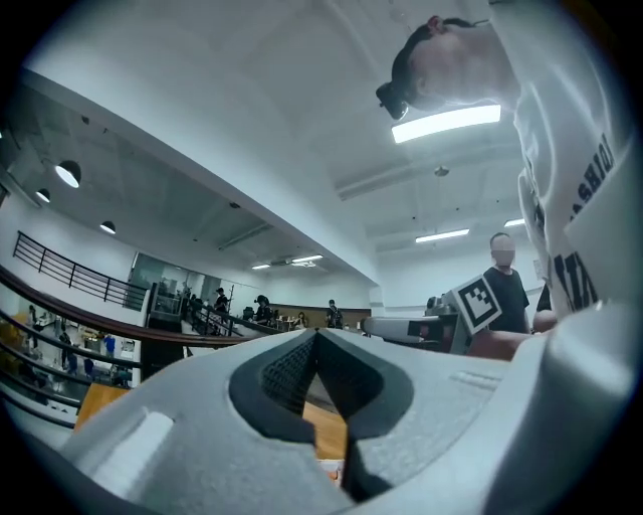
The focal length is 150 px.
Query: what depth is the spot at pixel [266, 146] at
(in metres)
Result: 1.48 m
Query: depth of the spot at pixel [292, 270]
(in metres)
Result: 6.57 m
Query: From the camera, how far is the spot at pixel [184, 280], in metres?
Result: 5.06 m
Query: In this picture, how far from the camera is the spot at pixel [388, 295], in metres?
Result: 4.45 m
